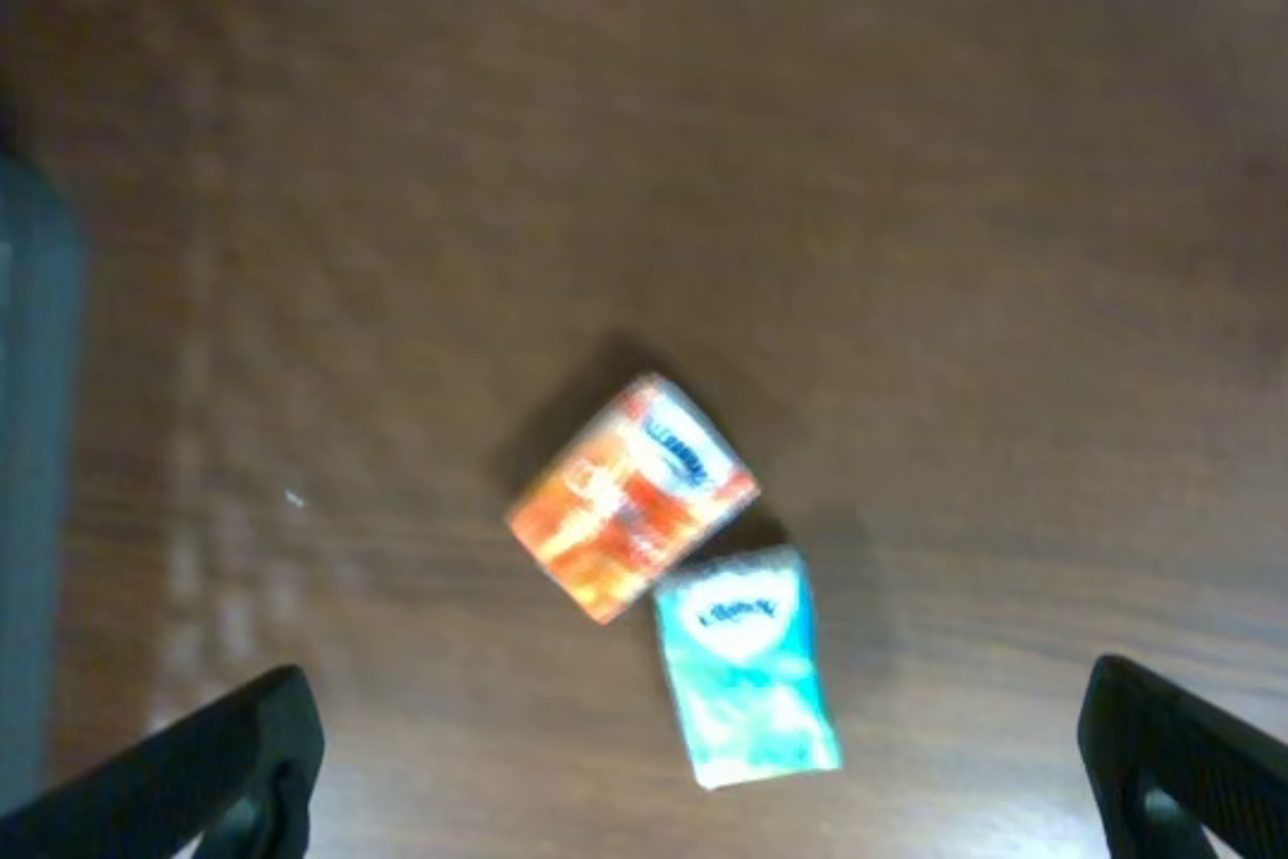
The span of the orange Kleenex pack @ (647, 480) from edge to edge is 5 cm.
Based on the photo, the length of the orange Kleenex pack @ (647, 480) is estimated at 8 cm.
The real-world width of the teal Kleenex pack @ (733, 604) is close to 5 cm.
